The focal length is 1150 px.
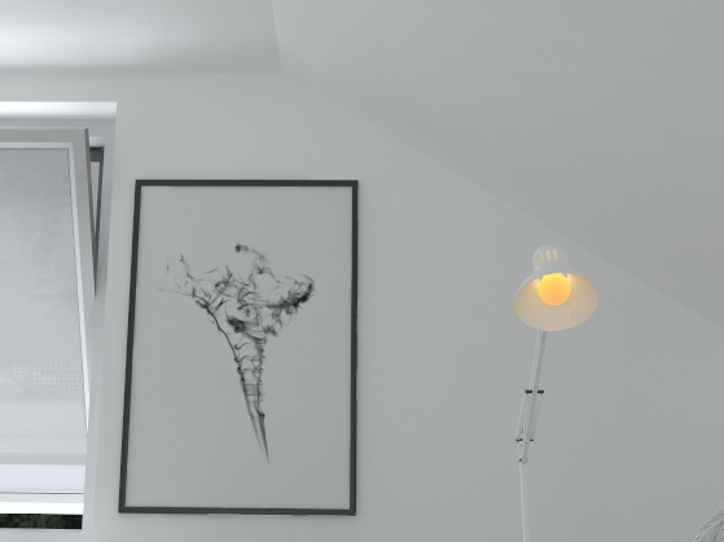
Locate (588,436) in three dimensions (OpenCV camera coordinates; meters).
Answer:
(0.69, 0.51, 3.50)

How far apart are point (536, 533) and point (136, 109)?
73.6 inches

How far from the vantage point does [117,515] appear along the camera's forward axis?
3424mm

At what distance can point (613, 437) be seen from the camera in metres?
3.50

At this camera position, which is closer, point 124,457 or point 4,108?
point 124,457

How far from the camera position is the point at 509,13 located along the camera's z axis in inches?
107

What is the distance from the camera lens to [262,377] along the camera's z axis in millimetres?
3539

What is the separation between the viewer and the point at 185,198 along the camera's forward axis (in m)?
3.70

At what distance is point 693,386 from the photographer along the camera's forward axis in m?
3.55

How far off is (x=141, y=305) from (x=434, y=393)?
959 mm

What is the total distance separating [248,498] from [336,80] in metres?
1.33

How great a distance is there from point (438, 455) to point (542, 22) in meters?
1.40

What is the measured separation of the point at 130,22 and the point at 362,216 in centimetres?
93

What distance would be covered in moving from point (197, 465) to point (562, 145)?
1.43 metres

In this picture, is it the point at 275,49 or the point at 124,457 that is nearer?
the point at 124,457

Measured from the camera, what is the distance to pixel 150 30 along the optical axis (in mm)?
3556

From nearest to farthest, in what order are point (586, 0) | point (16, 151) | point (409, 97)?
point (586, 0) < point (409, 97) < point (16, 151)

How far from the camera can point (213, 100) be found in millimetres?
3811

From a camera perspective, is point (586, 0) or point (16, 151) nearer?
point (586, 0)

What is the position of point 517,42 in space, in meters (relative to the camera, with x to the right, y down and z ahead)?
(0.37, -0.55, 2.81)

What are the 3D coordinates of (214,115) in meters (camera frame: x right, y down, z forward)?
(-0.49, -0.51, 3.79)

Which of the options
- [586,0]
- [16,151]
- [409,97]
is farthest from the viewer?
[16,151]

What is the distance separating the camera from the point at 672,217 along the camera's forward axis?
3153 mm
